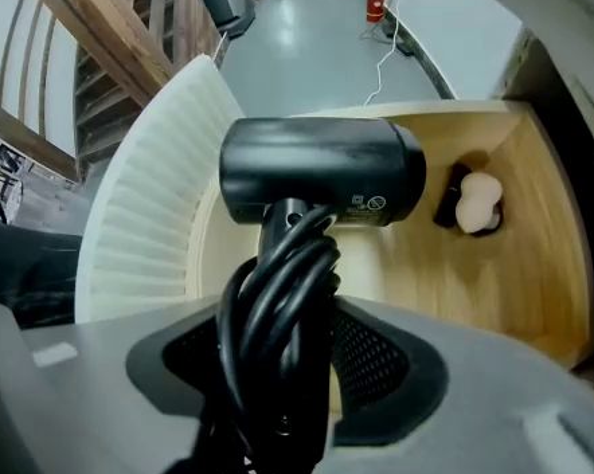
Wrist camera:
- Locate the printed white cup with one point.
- not found
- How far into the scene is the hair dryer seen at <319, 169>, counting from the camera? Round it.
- roughly 11 centimetres
